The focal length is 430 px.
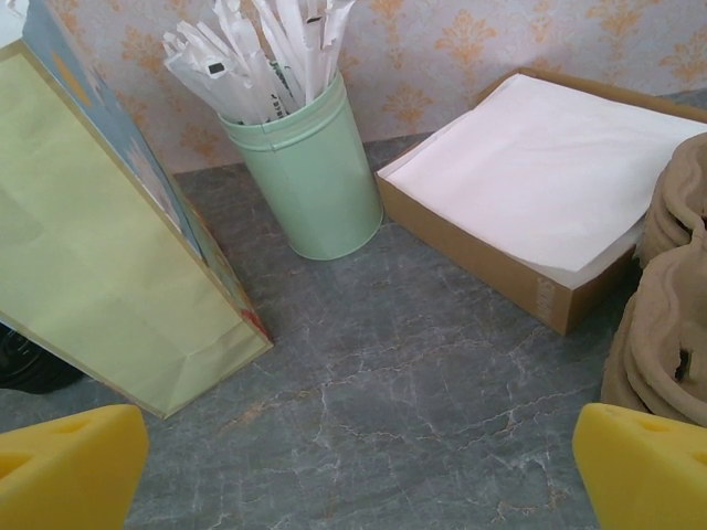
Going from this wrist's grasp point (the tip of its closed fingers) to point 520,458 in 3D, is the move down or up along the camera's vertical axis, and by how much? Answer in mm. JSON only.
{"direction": "down", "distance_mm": 90}

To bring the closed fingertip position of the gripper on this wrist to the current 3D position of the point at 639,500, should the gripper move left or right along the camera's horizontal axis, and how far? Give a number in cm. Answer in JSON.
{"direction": "right", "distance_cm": 4.8}

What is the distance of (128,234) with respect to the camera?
254 millimetres

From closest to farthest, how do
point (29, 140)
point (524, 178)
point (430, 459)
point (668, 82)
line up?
1. point (29, 140)
2. point (430, 459)
3. point (524, 178)
4. point (668, 82)

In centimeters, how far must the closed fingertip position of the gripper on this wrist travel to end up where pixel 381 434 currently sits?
23.0

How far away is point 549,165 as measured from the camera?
1.180ft

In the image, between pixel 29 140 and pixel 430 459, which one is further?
pixel 430 459

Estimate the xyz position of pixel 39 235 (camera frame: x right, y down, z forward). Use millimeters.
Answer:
(-171, -14, 229)

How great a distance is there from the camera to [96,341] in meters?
0.281

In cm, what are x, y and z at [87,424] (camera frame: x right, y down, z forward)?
(-5.0, 3.0, 7.9)

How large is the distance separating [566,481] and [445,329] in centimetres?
13.0

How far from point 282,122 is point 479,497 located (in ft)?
0.926

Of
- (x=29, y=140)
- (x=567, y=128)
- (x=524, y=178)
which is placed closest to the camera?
(x=29, y=140)

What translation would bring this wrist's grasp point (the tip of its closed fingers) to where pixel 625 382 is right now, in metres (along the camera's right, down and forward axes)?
(0.131, 0.024, 0.117)

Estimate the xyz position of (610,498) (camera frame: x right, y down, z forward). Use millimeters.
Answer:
(48, 45, 82)

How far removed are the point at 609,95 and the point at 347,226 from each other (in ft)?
0.885

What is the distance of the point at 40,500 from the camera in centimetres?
6.4

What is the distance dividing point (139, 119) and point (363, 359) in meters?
0.455

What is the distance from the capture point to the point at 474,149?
1.306 feet

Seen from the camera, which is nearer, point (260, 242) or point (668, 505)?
point (668, 505)

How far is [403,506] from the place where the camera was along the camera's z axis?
0.894 ft

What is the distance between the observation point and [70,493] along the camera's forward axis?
0.071 m

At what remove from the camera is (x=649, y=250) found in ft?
0.888

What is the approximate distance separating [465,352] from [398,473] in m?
0.099

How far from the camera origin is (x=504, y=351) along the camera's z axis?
1.047 ft

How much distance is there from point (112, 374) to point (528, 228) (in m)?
0.318
